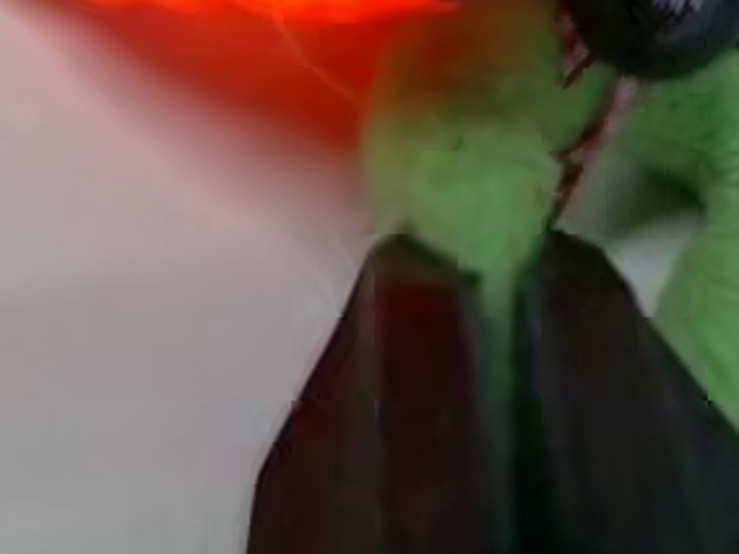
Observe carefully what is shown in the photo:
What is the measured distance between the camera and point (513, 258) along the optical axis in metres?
0.082

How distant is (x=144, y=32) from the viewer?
111 millimetres

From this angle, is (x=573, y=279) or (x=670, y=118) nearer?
(x=573, y=279)

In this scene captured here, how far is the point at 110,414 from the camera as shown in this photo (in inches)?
3.66

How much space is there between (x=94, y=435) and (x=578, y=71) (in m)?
0.055

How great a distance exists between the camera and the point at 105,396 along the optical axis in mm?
93

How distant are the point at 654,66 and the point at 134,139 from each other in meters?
0.052

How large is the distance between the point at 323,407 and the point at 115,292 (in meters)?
0.035

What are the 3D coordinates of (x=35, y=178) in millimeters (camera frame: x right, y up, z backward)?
(-33, 10, -101)

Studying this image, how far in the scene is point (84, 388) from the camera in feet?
0.307

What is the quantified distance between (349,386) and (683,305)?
4.2cm

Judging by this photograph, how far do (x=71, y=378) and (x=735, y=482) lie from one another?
5.7 cm

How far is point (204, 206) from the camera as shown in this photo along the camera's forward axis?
0.105 m

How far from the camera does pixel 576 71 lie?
0.095 meters

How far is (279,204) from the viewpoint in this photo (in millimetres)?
107

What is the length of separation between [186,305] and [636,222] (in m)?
0.047

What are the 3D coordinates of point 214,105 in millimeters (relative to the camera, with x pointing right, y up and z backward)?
(-17, 19, -110)

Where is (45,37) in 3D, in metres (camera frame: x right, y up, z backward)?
(-0.035, 0.026, -0.108)

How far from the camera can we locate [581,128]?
0.099 meters

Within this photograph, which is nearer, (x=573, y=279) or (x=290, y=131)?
(x=573, y=279)
